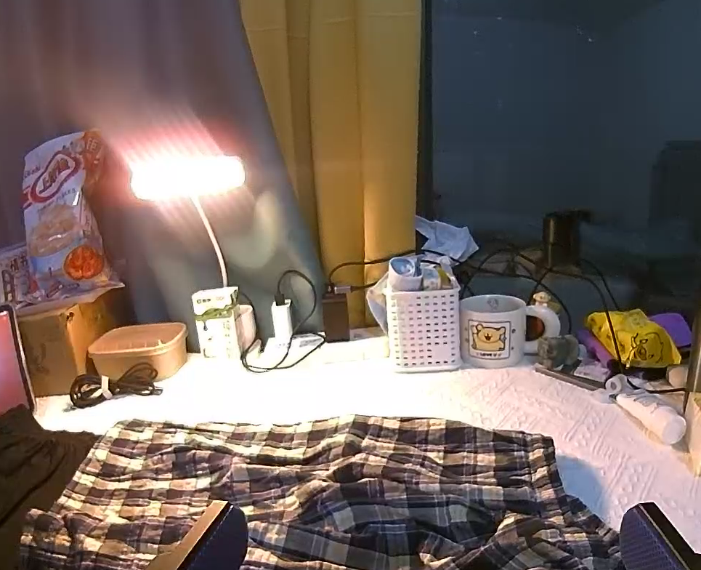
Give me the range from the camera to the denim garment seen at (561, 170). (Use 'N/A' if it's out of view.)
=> N/A
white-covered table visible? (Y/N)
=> Y.
